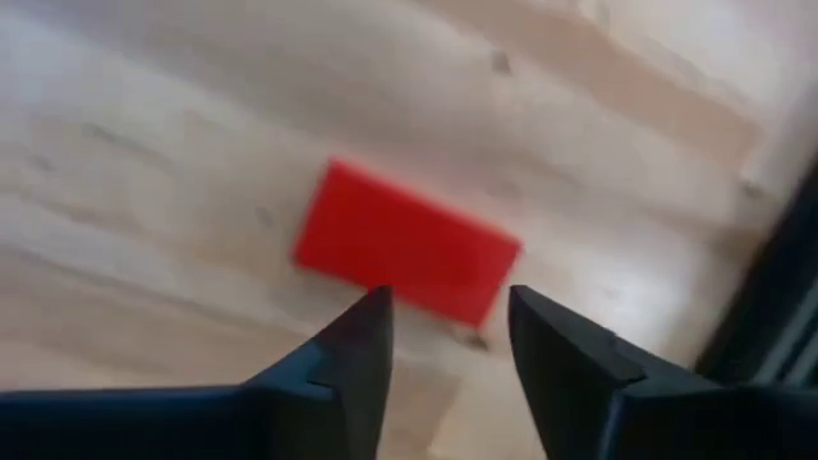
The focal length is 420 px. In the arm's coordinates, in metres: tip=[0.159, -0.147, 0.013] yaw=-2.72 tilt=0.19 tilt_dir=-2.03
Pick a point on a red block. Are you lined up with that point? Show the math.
Red block: at (381, 238)
Going straight down, the gripper lands at: (437, 266)
Gap right in the picture ~ -0.018 m
Gap up in the picture ~ 0.010 m
Picture right, in the arm's axes = (cos(yaw), sin(yaw)) = (cos(-2.72), sin(-2.72)) = (-0.912, -0.409)
Picture up, in the arm's axes = (-sin(yaw), cos(yaw)) = (0.409, -0.912)
Move = gap right * picture right + gap up * picture up = -0.018 * (-0.912, -0.409) + 0.010 * (0.409, -0.912) = (0.021, -0.002) m
Target = tip + move = (0.159, -0.147) + (0.021, -0.002) = (0.180, -0.149) m
Distance to move = sqrt(0.021**2 + (-0.002)**2) = 0.021 m
Lined up (within 0.02 m)? 0.021 >= 0.02, so no
